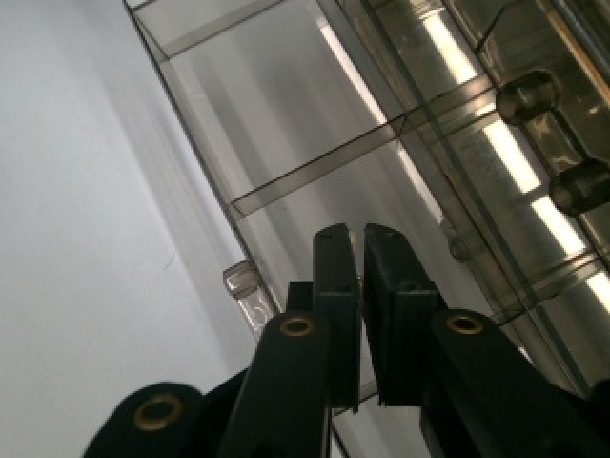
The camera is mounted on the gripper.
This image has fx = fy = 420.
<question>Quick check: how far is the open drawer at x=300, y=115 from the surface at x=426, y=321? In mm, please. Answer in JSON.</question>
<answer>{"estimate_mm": 141}</answer>
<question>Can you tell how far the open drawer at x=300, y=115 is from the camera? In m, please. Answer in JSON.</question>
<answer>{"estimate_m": 0.192}</answer>
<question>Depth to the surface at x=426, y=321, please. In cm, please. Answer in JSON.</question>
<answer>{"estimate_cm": 7.1}</answer>
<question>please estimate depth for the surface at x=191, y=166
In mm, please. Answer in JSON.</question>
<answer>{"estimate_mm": 186}</answer>
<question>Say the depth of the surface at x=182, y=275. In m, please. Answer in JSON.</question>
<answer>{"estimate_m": 0.175}</answer>
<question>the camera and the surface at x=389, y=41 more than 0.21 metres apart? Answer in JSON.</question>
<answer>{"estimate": false}</answer>
